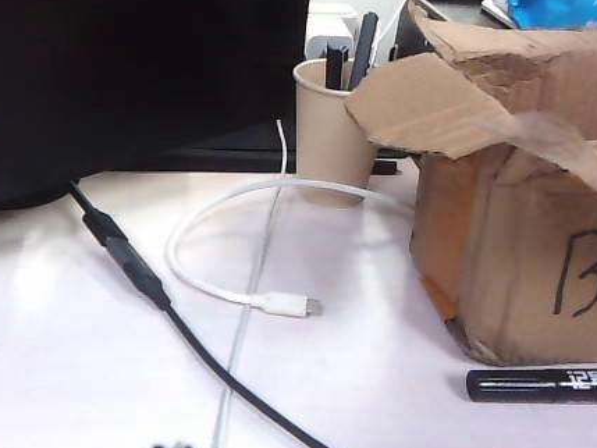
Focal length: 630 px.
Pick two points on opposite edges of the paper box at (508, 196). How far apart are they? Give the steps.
Real size ≈ 18.4 cm
Opposite edges: (508, 31), (508, 363)
Apparent size = 363 - 31 = 332 px
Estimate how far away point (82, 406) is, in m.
0.29
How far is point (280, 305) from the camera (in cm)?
35.6
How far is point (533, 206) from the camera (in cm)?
28.7
